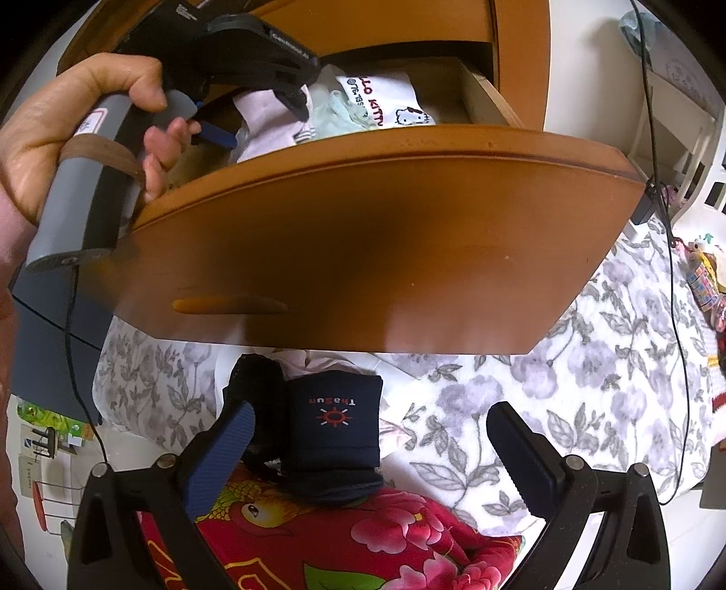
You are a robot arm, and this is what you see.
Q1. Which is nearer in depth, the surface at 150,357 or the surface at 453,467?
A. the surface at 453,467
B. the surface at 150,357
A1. A.

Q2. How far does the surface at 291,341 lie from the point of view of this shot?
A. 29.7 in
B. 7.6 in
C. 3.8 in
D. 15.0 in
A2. B.

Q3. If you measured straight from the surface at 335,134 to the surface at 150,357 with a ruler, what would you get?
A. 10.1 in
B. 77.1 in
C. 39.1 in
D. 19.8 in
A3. D.

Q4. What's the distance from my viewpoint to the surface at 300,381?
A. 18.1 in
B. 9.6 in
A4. B.

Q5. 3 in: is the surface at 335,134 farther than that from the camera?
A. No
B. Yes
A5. B.

